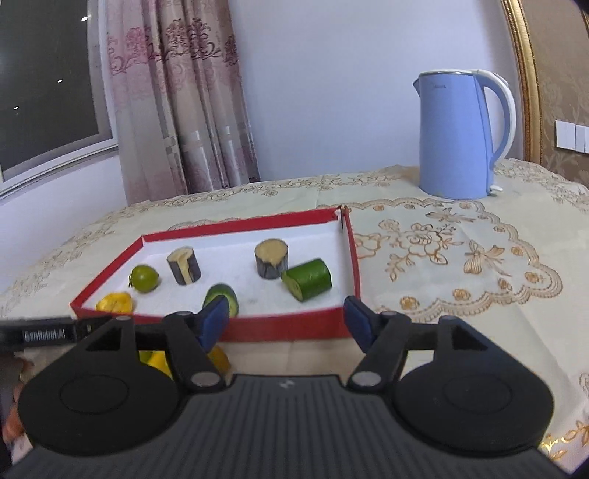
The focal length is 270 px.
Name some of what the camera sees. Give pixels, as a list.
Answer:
- dark window [44, 81]

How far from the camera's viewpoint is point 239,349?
206mm

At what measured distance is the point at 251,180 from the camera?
136.0 cm

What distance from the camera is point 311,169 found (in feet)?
4.17

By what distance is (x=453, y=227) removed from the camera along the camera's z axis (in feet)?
1.02

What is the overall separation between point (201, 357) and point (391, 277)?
0.23 metres

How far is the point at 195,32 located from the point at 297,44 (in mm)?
465

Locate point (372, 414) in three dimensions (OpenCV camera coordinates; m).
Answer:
(0.018, 0.037, 0.045)

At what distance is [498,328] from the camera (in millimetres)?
161

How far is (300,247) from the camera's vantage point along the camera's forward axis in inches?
13.43

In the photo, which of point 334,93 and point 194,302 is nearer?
point 194,302

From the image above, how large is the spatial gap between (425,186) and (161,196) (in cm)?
87.1

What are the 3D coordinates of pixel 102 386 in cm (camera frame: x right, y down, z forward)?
(-4.2, 3.5, 4.5)

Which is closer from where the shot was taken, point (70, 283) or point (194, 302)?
point (194, 302)

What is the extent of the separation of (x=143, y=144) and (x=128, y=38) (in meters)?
0.45

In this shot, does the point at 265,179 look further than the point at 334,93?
Yes

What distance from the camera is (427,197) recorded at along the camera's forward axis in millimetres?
435

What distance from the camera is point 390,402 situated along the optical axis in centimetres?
4.9
